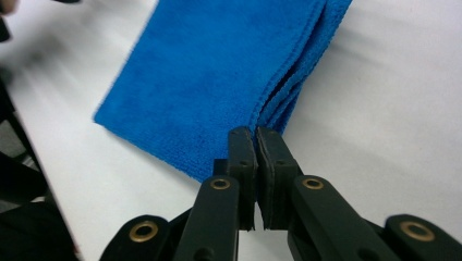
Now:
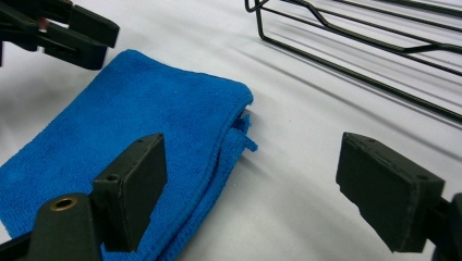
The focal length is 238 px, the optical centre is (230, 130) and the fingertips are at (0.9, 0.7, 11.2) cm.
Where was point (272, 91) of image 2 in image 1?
out of view
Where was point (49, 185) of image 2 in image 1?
[149, 101]
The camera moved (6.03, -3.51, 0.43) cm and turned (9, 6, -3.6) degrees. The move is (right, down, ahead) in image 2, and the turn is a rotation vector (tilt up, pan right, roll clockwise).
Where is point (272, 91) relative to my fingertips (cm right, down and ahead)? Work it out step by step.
In image 1: out of view, so can't triangulate
Depth ≈ 19.1 cm
Right of the camera = (x − centre x) × depth / focal length = (272 − 230) × 19.1 / 238 = 3.4 cm
Down from the camera = (y − centre y) × depth / focal length = (91 − 130) × 19.1 / 238 = -3.1 cm
From the fingertips = (right, down, depth) − fingertips = (3.4, -3.1, 19.1) − (0.9, 0.7, 11.2) = (2.5, -3.8, 7.9) cm
Between the fingers? no
